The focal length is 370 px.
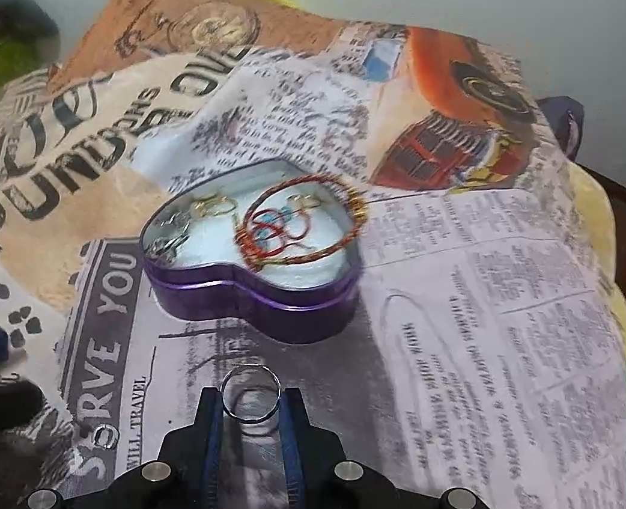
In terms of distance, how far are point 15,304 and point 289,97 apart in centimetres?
23.9

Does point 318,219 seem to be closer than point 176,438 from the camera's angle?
No

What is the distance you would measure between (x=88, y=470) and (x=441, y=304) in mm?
175

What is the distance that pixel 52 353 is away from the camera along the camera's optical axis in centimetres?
12.8

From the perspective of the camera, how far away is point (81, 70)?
17.08 inches

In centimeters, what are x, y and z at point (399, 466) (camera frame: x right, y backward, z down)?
(3.5, -11.8, 7.5)

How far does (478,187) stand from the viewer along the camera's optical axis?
0.827ft

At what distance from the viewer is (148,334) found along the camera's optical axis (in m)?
0.156

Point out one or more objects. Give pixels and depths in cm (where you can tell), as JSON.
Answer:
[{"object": "silver bangle", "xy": [252, 393]}, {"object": "red-and-gold bangle", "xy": [301, 224]}, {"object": "printed blanket", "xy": [467, 333], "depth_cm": 16.6}, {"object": "purple heart-shaped tin", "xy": [256, 303], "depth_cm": 15.0}]

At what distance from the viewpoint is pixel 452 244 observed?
20.7cm

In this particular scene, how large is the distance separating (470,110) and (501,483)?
0.456 m

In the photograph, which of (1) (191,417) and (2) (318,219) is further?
(2) (318,219)

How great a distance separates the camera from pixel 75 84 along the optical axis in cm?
41.5

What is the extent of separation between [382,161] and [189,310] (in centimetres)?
16.8

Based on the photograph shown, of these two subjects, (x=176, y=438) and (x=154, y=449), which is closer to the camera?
(x=176, y=438)

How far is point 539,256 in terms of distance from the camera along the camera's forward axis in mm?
207

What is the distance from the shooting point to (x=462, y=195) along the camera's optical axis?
0.777 ft

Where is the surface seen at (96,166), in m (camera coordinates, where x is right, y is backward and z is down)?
(-0.139, -0.211, -0.064)
